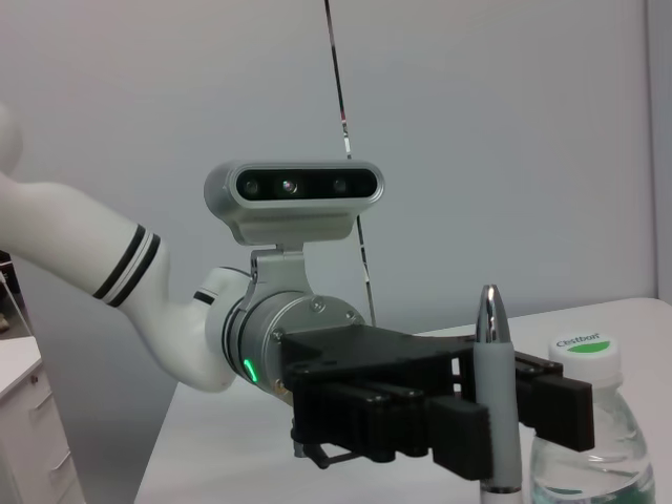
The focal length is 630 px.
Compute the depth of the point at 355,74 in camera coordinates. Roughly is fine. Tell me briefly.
The point at 355,74 sits about 74 cm away.
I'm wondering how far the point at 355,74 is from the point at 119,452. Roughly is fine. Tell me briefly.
55 cm or so.
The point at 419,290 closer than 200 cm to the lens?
Yes
